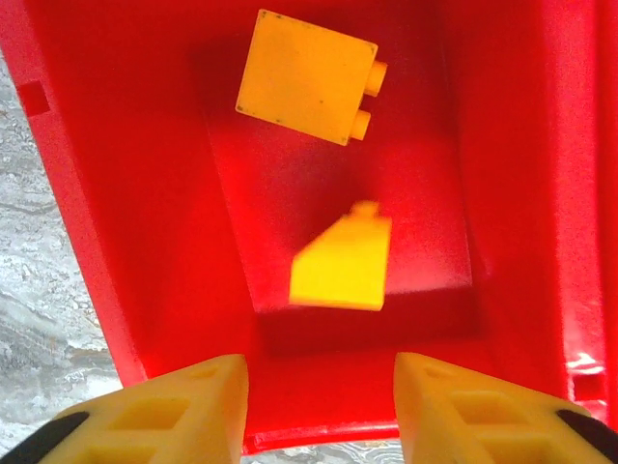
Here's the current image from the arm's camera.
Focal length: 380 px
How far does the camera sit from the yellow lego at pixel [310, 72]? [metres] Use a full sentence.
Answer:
The depth of the yellow lego at pixel [310, 72] is 0.118 m.
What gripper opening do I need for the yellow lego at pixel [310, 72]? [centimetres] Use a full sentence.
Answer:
Side to side, the width of the yellow lego at pixel [310, 72] is about 3.8 cm.
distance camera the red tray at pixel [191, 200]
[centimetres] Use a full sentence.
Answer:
From the lens, the red tray at pixel [191, 200] is about 13.7 cm away.
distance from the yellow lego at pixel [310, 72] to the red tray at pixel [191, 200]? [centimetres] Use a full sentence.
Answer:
The yellow lego at pixel [310, 72] and the red tray at pixel [191, 200] are 6.0 cm apart.
